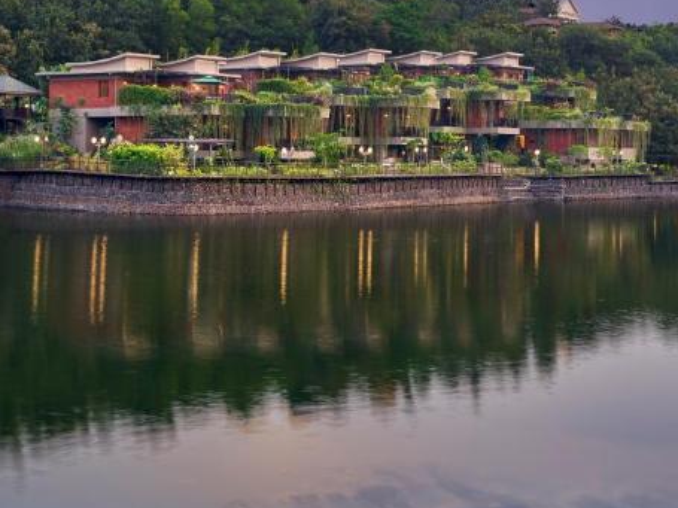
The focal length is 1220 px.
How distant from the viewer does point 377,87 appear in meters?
72.6

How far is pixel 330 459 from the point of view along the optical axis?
59.9ft

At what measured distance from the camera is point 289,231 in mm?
49985

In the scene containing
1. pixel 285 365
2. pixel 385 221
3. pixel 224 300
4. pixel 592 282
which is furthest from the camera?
pixel 385 221

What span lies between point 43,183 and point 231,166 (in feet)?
30.9

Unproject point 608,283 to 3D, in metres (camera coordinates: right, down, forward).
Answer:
(8.13, 0.89, 36.93)

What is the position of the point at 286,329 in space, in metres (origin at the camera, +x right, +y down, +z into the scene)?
(-1.18, 1.71, 27.85)

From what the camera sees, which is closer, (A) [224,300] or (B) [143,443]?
(B) [143,443]

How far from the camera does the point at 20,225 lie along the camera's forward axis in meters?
50.7

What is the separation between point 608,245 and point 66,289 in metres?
23.8

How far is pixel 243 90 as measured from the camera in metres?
69.3

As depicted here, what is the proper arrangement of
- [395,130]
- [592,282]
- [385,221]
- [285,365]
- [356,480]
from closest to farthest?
[356,480], [285,365], [592,282], [385,221], [395,130]

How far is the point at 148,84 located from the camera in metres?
71.0

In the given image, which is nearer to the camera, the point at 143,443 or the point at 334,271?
the point at 143,443

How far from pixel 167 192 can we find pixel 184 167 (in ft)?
9.09

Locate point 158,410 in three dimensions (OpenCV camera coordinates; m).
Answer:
(-3.01, 2.60, 20.67)

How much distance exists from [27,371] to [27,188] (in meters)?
40.6

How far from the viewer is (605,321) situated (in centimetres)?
3034

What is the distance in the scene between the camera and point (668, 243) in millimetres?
49748

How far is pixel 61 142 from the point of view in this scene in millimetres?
68124

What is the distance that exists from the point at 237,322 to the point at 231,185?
3018 cm

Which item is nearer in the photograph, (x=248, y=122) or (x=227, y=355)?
(x=227, y=355)

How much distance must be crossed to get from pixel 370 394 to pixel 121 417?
4.57 metres
